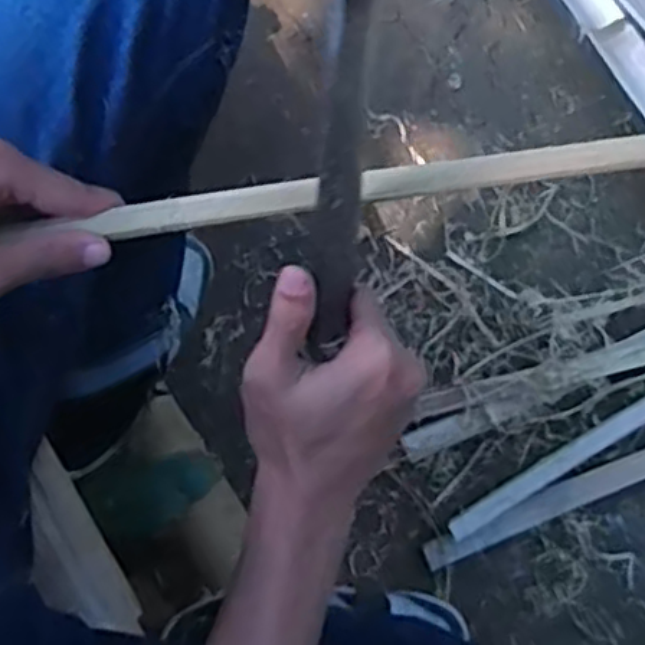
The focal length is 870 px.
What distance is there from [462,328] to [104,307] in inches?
18.44

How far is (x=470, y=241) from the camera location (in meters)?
1.061

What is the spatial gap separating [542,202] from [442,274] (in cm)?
15.9

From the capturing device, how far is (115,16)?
18.77 inches

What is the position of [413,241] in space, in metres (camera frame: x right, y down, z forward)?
(0.115, -0.105, 1.069)

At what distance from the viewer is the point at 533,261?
104.8 centimetres

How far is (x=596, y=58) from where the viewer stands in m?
1.103

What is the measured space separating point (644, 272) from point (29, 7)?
0.793m

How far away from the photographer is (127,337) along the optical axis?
0.711m

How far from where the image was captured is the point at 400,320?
3.434 ft

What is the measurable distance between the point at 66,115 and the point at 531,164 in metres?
0.257

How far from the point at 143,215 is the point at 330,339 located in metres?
0.104

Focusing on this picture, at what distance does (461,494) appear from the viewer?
3.271ft

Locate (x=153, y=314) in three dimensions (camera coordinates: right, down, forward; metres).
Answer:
(-0.137, -0.010, 0.722)

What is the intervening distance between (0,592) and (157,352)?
0.285 meters

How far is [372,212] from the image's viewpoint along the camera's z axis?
107.5cm

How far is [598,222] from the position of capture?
105.8 centimetres

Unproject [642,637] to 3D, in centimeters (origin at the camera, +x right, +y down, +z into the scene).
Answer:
(35.4, 34.0, 98.7)
